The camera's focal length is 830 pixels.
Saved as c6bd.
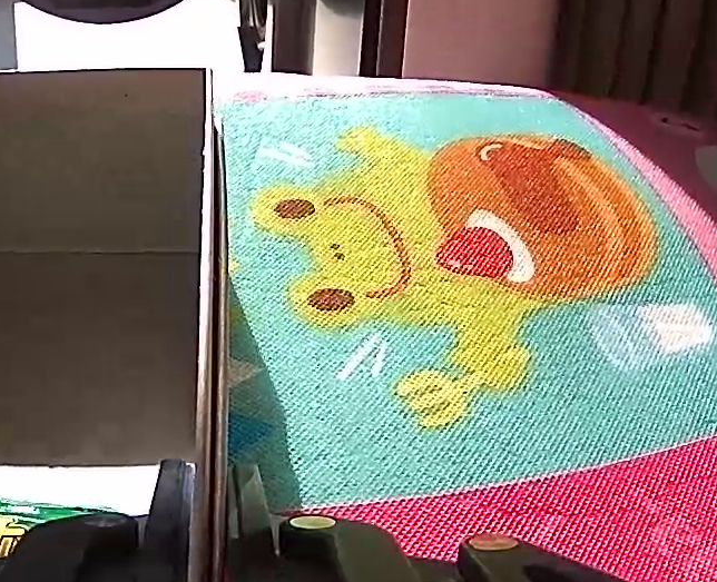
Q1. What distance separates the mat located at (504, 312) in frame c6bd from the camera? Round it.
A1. Approximately 25 cm.

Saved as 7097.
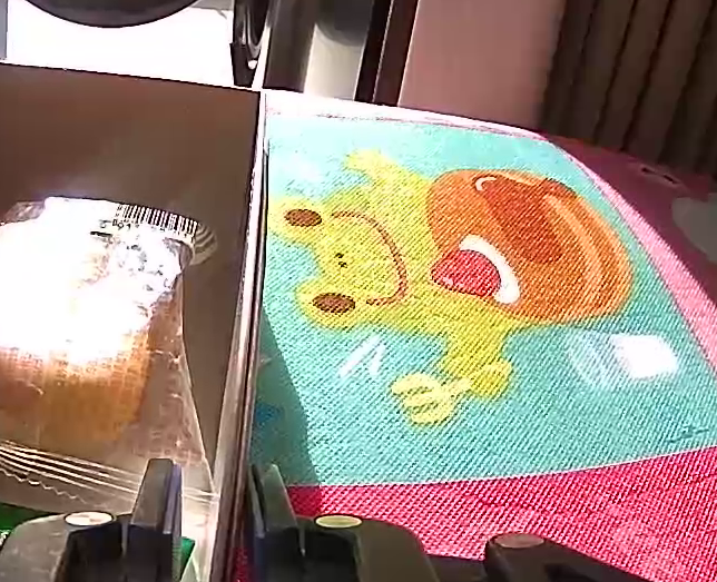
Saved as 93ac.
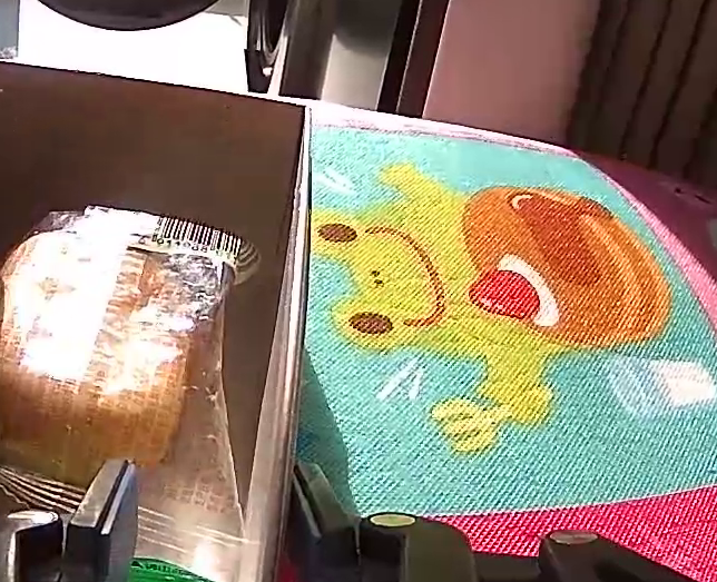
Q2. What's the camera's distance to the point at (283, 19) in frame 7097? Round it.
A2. 91 cm or so.

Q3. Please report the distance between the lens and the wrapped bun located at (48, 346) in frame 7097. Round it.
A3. Somewhere near 18 cm.

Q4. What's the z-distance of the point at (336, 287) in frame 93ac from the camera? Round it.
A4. Looks like 28 cm.

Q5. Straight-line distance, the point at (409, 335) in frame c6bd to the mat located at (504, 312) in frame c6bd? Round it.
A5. That's roughly 3 cm.

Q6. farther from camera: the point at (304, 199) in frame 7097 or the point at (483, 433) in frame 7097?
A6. I think the point at (304, 199) in frame 7097.

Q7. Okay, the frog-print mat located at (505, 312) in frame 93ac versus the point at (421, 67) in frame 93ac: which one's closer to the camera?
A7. Going with the frog-print mat located at (505, 312) in frame 93ac.

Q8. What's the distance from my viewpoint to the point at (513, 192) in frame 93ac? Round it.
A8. 34 cm, roughly.

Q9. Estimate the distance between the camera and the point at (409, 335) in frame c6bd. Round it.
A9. I'd estimate 24 cm.

